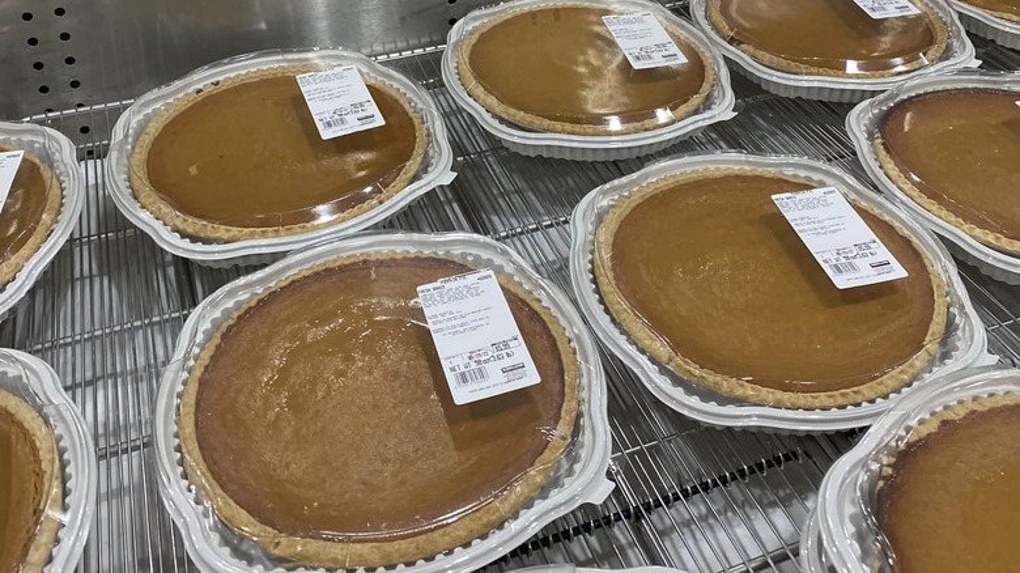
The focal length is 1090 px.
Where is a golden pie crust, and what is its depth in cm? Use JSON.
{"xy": [378, 547], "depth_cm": 75.0}
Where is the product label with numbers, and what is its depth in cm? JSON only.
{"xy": [838, 238], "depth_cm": 93.8}
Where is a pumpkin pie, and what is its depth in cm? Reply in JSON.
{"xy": [366, 419], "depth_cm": 82.1}
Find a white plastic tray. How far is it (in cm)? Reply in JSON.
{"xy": [727, 407], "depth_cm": 83.5}
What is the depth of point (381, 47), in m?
1.19
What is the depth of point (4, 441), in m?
0.79
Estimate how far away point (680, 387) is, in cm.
85.5
